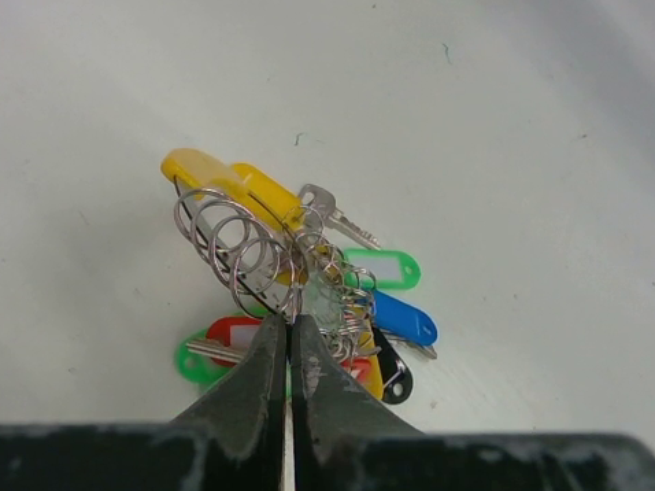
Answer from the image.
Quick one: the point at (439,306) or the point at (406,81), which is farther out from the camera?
point at (406,81)
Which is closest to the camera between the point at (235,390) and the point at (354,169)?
point at (235,390)
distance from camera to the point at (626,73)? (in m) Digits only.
0.424
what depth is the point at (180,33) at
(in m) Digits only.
0.301
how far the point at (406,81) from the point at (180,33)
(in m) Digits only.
0.141
